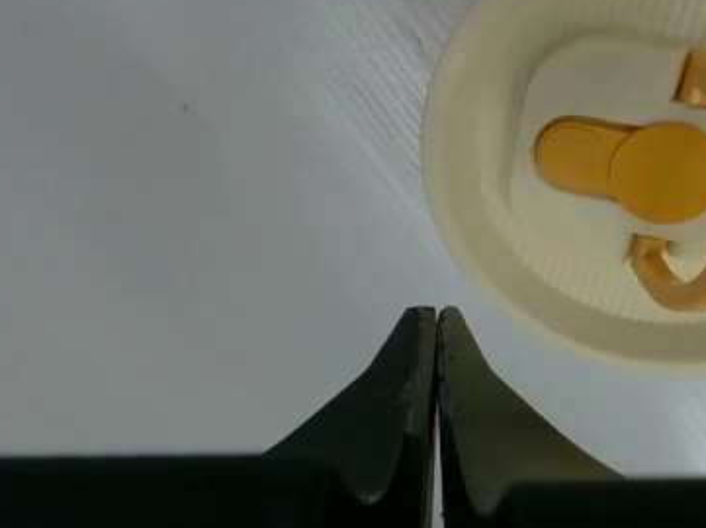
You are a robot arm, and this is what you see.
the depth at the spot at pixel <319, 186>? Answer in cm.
The camera is 26.7 centimeters from the spot at pixel <319, 186>.
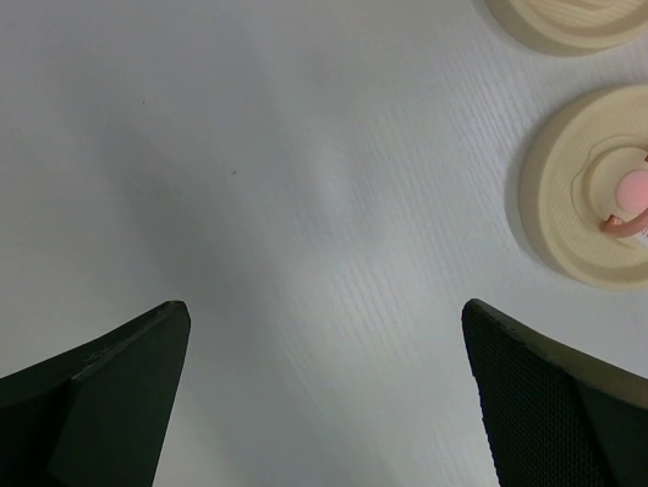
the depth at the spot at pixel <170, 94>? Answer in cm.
The camera is 25.1 centimeters from the spot at pixel <170, 94>.
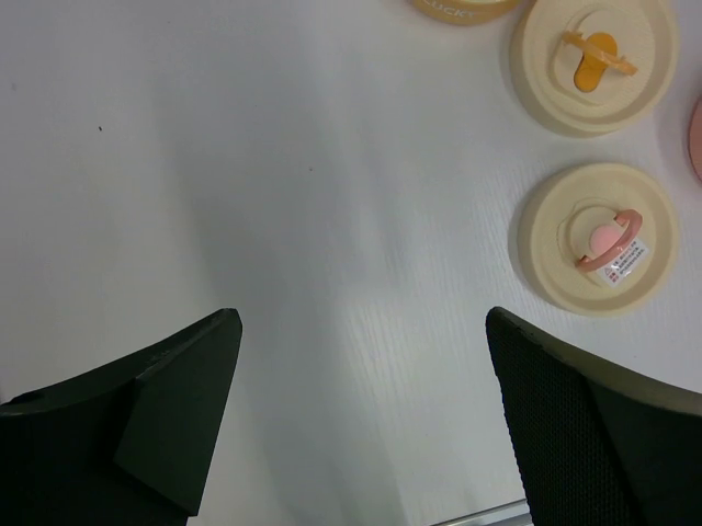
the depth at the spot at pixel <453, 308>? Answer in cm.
The camera is 32.9 centimeters from the spot at pixel <453, 308>.
